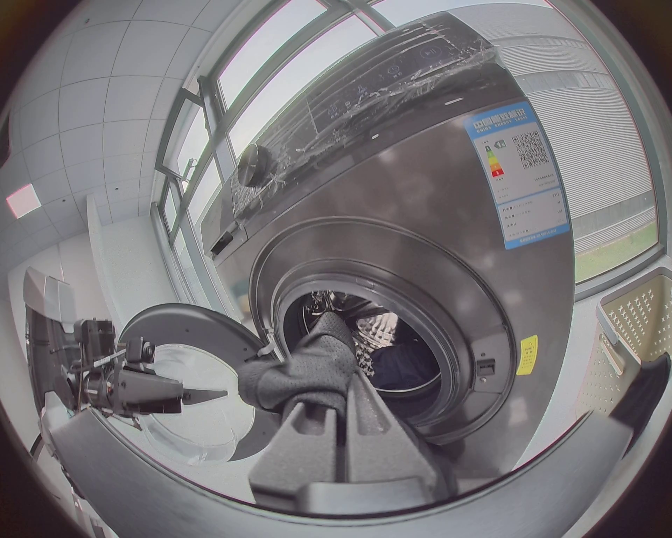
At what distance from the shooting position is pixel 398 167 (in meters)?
0.139

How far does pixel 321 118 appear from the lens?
0.488 ft

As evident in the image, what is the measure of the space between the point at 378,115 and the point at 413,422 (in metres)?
0.418

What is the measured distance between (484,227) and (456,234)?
0.024 m

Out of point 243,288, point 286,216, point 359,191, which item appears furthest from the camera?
point 243,288

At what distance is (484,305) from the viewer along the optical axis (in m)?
0.141

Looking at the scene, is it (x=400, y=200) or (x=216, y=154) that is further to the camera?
(x=216, y=154)

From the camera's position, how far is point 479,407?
0.556 ft

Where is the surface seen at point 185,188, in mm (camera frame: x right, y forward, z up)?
(-2031, 1874, 1078)

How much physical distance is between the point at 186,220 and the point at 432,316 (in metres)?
3.082

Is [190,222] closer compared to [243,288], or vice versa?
[243,288]

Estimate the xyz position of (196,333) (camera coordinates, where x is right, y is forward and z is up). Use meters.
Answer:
(-0.283, 0.299, -0.132)

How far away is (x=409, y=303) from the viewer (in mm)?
182

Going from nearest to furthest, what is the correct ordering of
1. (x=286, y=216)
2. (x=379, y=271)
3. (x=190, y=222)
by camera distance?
(x=379, y=271), (x=286, y=216), (x=190, y=222)

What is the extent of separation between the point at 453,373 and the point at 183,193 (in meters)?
3.141

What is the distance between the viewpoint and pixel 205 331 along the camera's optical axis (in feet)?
1.002

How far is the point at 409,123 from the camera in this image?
0.389 ft

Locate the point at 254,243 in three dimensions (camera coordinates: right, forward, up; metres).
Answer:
(-0.132, 0.274, 0.039)

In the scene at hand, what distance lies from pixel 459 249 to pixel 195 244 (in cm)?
291.8

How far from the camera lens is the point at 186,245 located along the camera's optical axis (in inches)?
84.20

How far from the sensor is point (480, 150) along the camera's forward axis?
10.1 centimetres

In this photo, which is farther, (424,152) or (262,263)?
(262,263)

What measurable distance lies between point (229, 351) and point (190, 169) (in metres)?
2.453
